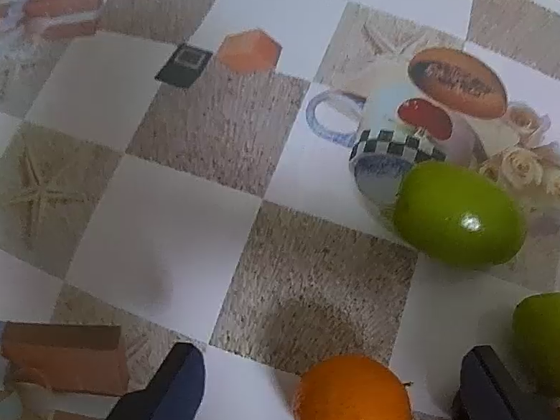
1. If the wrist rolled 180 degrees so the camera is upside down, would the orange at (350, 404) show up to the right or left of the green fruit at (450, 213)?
right
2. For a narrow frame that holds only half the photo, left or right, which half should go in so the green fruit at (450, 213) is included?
right
